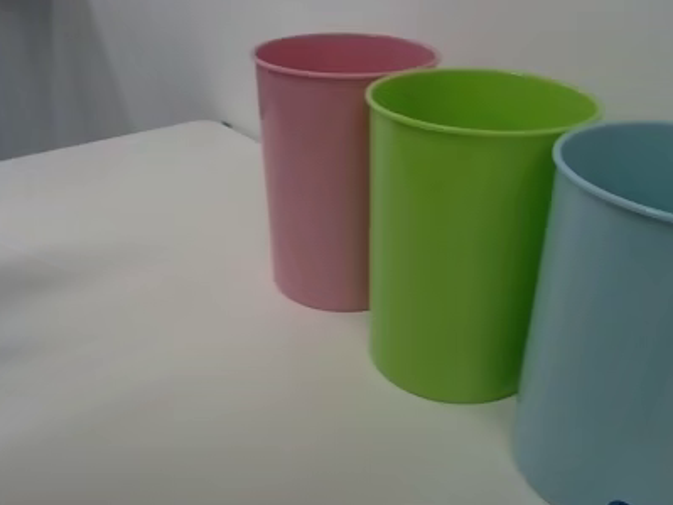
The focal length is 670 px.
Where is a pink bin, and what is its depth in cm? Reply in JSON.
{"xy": [312, 112], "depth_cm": 53.0}
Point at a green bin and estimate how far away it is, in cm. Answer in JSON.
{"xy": [459, 188], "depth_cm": 42.1}
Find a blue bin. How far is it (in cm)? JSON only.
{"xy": [648, 345], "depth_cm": 34.6}
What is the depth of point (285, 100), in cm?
53.7
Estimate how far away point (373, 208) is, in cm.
49.5
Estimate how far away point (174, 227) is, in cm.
78.3
